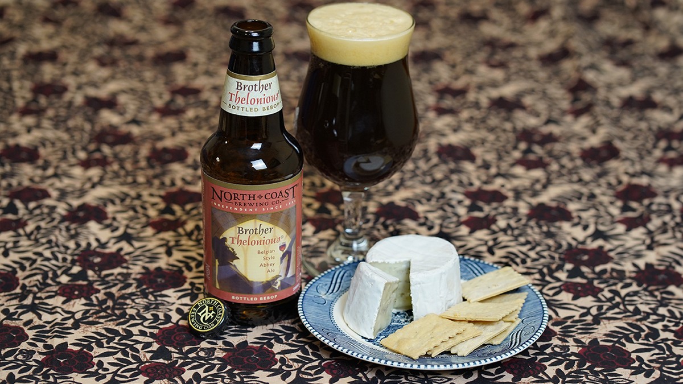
**Width of the bottle body label seen at (252, 240) please. No need to be exact. Spell it out.**
Sixty-four millimetres

**I'm curious how wide the beer bottle seen at (251, 190) is. No need to be exact. Spell it out.**
Sixty-five millimetres

**Please report the distance between the lens and the beer bottle seen at (251, 190). No need to be exact. Spell it out.**
Eight hundred ten millimetres

**How far away from the viewer does the cracker seen at (421, 335) sit? No need to be exact. Spell it out.**
Eight hundred twelve millimetres

